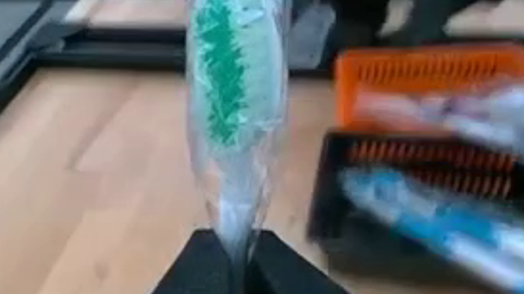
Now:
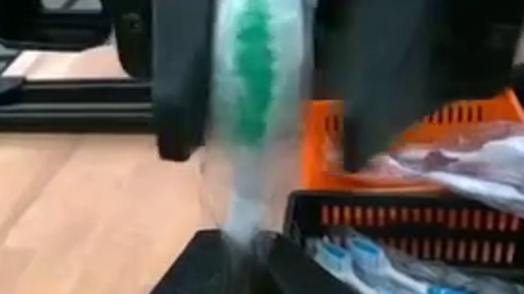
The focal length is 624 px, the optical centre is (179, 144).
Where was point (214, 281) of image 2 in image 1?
on the gripper
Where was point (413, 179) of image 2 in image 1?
[431, 122]
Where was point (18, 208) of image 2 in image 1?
[87, 137]
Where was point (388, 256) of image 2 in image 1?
[406, 183]
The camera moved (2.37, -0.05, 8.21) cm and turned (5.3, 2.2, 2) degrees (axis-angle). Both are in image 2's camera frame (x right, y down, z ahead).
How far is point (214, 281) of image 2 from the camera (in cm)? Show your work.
In image 1: it moves with the camera, so can't triangulate
Estimated depth ≈ 8.4 cm
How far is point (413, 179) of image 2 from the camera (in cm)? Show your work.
In image 1: (431, 122)
Lens distortion: small
Without the rotation = (431, 122) rotated by (-5.3, -2.2, -2) degrees = (404, 171)
Parallax in x = 404 - 413 = -9 px, too small to triangulate
Estimated depth ≈ 38.3 cm
